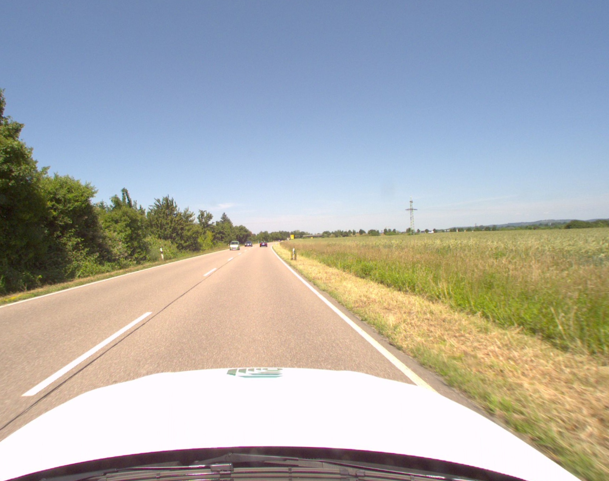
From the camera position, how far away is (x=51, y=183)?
16560 mm

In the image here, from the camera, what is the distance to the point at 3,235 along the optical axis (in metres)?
12.0

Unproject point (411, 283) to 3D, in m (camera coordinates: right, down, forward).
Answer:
(2.79, 1.13, 9.92)

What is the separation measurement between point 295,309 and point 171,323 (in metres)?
2.73

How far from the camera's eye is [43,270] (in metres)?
14.2

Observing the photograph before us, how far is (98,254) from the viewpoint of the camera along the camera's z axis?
17994 mm

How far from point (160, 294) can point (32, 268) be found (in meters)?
10.0

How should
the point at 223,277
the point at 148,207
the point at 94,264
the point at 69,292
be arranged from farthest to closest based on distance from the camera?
the point at 148,207
the point at 94,264
the point at 223,277
the point at 69,292

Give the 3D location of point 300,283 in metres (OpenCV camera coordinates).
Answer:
(-0.23, 1.49, 12.31)

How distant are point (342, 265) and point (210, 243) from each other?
177 feet

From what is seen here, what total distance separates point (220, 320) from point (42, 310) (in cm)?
435

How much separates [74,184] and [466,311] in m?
18.9

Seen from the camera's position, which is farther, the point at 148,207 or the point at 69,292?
the point at 148,207

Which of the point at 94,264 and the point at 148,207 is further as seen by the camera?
the point at 148,207

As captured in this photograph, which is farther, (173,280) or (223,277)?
(223,277)

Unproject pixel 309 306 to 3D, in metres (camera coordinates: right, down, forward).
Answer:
(0.06, 1.50, 8.00)

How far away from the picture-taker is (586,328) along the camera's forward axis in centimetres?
508

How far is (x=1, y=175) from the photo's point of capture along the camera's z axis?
10.6 metres

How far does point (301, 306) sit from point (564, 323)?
4482 mm

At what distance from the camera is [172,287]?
36.1 ft

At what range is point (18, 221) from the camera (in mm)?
12723

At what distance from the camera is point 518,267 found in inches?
309

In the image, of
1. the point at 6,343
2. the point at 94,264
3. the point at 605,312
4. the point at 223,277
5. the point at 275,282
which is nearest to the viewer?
the point at 6,343
